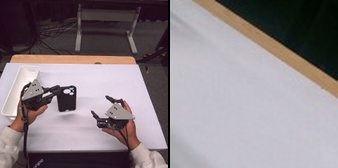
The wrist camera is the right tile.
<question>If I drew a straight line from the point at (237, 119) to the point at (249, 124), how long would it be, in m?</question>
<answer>~0.012 m.</answer>
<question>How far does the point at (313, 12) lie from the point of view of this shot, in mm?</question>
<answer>~1598 mm.</answer>
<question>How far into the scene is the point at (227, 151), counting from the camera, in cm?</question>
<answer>~30.9 cm.</answer>
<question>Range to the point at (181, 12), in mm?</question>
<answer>~528 mm.</answer>
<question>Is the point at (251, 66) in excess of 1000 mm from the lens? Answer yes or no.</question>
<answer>No.</answer>
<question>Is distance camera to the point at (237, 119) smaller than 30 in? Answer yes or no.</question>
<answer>Yes.</answer>
